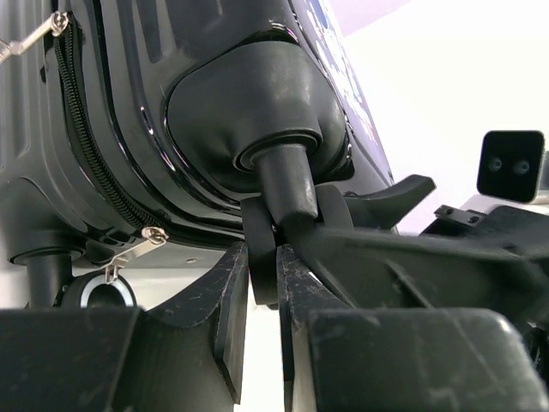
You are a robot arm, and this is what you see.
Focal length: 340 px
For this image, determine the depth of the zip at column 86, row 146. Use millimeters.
137 millimeters or so.

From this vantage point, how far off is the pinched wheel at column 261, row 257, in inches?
Maybe 5.0 inches.

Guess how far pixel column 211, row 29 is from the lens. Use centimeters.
It's roughly 11.8 centimeters from the lens.

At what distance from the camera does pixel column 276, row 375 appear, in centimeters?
46.1 centimeters.

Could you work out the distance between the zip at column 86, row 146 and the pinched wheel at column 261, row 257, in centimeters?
I'd say 8.6 centimeters.

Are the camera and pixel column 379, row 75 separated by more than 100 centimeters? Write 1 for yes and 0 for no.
0

